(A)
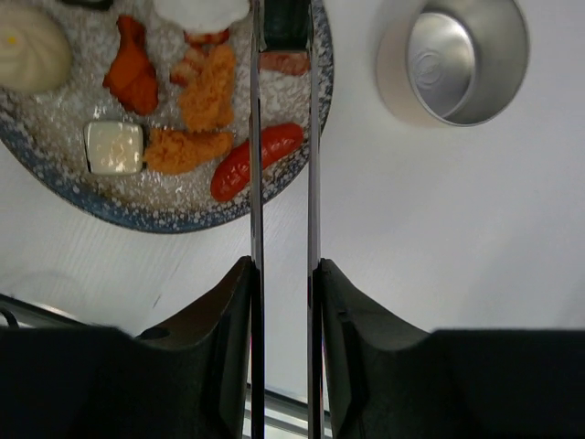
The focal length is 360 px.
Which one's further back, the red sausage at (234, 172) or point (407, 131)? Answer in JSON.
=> {"value": "point (407, 131)"}
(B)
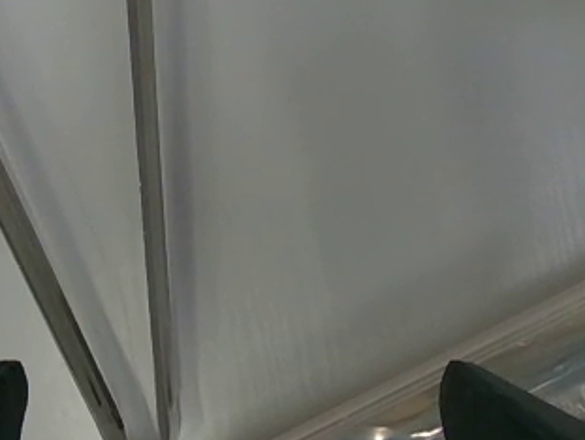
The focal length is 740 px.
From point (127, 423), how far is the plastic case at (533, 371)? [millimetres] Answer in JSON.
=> {"value_mm": 151}
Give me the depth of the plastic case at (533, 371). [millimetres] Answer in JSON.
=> {"value_mm": 254}
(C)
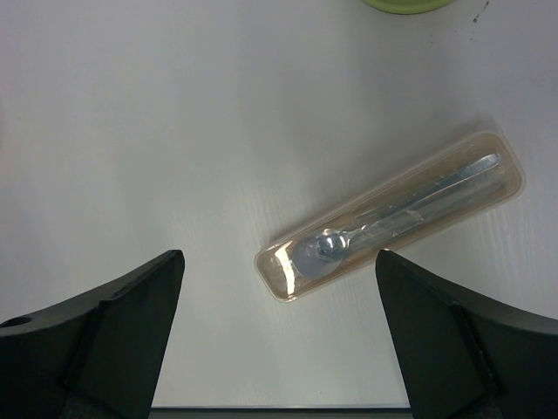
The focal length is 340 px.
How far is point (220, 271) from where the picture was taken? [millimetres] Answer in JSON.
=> {"value_mm": 325}
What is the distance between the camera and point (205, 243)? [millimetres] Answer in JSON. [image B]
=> {"value_mm": 272}
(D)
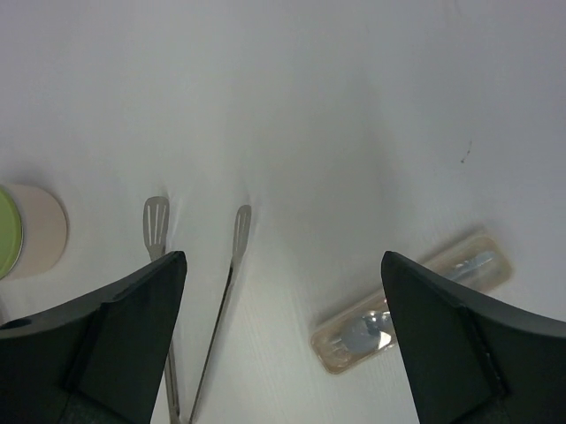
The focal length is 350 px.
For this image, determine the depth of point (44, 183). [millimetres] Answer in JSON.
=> {"value_mm": 434}
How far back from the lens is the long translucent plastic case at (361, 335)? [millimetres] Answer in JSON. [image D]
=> {"value_mm": 338}
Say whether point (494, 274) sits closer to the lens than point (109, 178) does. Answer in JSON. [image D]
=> {"value": true}
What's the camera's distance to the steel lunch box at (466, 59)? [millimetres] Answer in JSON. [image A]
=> {"value_mm": 354}
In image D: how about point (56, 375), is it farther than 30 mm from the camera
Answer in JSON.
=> {"value": true}
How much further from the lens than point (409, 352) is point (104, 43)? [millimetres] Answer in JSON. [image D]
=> {"value_mm": 300}
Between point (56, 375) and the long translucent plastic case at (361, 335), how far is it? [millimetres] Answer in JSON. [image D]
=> {"value_mm": 308}
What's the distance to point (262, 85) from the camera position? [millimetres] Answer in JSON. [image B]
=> {"value_mm": 269}
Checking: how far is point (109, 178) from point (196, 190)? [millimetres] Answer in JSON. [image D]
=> {"value_mm": 116}
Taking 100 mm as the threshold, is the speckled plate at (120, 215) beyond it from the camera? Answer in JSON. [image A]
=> {"value": true}
